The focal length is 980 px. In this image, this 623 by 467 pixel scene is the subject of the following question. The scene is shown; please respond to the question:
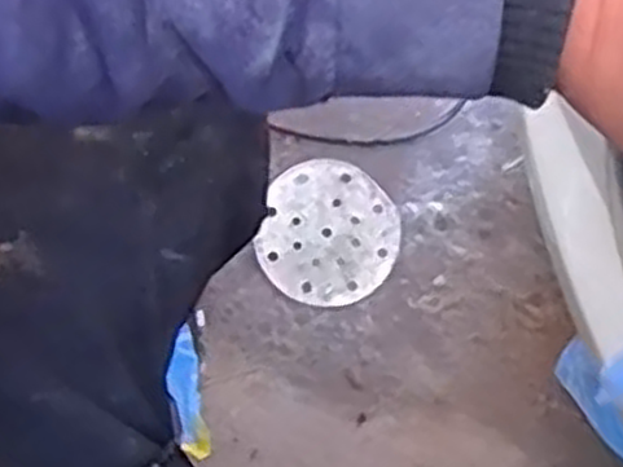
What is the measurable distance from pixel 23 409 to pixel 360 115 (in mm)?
609

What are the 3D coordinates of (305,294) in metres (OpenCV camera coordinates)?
(-0.006, 0.060, 0.956)

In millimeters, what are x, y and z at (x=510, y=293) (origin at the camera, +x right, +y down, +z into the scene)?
(196, 59, 967)

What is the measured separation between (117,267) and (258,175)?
109 millimetres

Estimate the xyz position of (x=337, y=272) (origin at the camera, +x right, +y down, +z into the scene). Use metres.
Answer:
(0.026, 0.038, 0.964)

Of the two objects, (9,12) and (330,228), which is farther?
(330,228)

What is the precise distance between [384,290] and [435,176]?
0.13 metres

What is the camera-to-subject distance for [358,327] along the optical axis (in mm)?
950

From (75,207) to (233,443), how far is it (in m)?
0.50

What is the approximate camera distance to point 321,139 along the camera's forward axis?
100.0cm

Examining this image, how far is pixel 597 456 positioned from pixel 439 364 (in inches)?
6.63

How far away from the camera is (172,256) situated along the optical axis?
0.49 metres

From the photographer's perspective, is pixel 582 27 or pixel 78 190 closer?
pixel 582 27

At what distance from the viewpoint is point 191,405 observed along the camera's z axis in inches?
35.06

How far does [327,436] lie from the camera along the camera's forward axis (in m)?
0.92

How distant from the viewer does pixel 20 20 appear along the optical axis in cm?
28.0

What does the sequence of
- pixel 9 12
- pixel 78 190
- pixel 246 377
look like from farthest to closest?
pixel 246 377 → pixel 78 190 → pixel 9 12

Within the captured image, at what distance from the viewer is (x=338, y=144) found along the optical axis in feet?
3.27

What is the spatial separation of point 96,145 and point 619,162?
0.914 feet

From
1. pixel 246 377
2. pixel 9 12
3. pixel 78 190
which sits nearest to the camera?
pixel 9 12

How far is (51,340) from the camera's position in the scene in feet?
1.52

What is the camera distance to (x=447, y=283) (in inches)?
38.20

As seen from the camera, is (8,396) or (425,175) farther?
(425,175)
